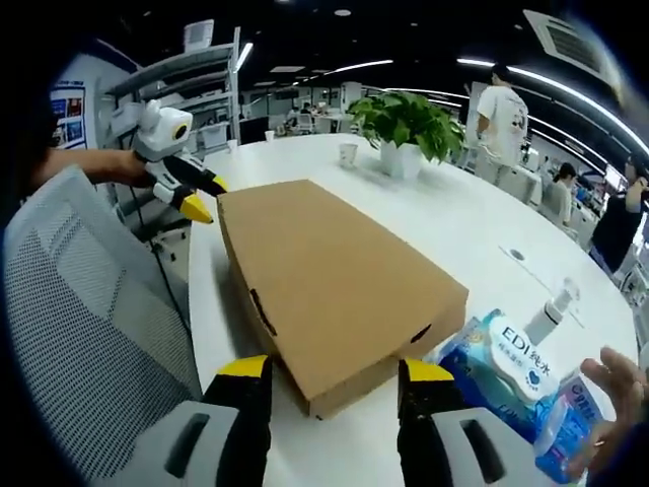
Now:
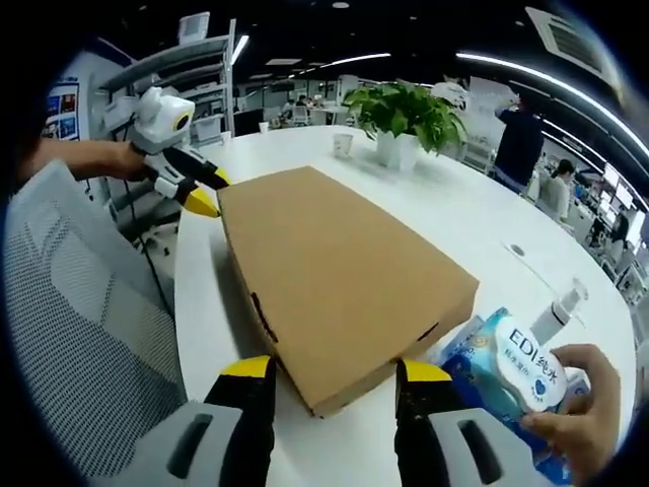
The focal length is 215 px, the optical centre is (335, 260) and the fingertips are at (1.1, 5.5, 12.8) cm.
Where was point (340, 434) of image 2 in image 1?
[339, 436]
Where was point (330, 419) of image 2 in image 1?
[328, 420]
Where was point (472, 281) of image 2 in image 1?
[462, 289]
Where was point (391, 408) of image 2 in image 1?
[394, 408]
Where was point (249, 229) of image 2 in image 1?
[250, 233]
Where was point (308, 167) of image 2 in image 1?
[306, 180]
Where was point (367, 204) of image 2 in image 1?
[361, 216]
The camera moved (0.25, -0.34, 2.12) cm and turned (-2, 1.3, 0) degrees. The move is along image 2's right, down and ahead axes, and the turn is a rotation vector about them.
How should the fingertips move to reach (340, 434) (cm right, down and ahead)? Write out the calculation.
Same point in image 1: (339, 436)
Lens distortion: too large to triangulate
Depth ≈ 13.6 cm
Right of the camera ≈ 0.4 cm
Down from the camera ≈ 14.6 cm
From the fingertips = (right, down, depth) − fingertips = (0.4, 14.6, 13.6) − (1.1, 5.5, 12.8) = (-0.7, 9.1, 0.8) cm
Between the fingers? no
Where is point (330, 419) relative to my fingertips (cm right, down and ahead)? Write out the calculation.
Same point in image 1: (328, 420)
Lens distortion: too large to triangulate
Depth ≈ 14.6 cm
Right of the camera ≈ -0.5 cm
Down from the camera ≈ 13.5 cm
From the fingertips = (right, down, depth) − fingertips = (-0.5, 13.5, 14.6) − (1.1, 5.5, 12.8) = (-1.6, 8.0, 1.8) cm
Between the fingers? no
